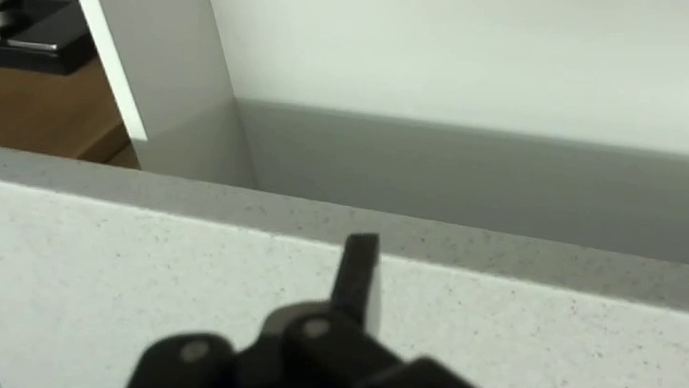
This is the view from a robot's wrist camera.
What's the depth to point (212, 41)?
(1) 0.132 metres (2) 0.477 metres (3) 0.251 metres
(2) 0.477 metres
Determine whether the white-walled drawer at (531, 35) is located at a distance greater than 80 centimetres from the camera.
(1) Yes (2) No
(2) No
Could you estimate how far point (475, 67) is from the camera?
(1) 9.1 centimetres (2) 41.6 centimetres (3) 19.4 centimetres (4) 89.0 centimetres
(2) 41.6 centimetres
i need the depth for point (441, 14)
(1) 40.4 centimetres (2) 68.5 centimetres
(1) 40.4 centimetres
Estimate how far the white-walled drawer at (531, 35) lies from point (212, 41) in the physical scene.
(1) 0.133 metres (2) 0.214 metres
(2) 0.214 metres
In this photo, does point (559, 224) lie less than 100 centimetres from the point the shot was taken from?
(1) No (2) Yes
(2) Yes
